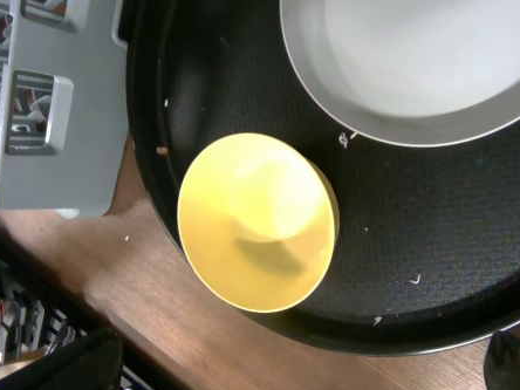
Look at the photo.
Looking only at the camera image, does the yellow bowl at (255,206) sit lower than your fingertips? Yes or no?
No
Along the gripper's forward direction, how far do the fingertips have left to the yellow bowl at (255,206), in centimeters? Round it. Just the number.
20
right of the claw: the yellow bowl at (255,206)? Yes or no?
No
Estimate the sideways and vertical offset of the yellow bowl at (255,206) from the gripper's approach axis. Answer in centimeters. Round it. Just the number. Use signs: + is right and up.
(-4, -5)
